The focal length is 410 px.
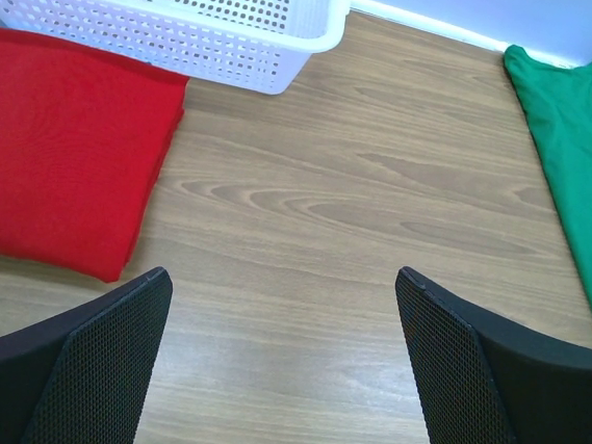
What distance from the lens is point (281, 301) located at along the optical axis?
349 mm

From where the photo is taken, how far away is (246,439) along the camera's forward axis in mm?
297

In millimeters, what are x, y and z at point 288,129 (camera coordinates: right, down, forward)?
(-8, -98, 432)

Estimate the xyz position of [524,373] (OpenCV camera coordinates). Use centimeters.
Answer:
(3.7, 2.5, 6.5)

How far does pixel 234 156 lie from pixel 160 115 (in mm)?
77

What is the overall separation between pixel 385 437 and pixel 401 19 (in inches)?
20.11

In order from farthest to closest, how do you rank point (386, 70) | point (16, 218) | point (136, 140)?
point (386, 70) > point (136, 140) > point (16, 218)

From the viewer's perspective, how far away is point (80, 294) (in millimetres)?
318

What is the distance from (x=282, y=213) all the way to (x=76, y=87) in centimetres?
21.0

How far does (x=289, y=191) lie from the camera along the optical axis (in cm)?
39.8

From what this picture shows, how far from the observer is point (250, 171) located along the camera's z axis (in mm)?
399

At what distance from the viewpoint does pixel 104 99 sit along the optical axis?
355mm

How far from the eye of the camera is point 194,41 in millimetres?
358

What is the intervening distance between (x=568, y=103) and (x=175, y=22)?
0.501m

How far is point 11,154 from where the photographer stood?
0.301m

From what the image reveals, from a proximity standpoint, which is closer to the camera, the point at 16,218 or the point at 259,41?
the point at 16,218

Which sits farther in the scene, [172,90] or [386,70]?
[386,70]
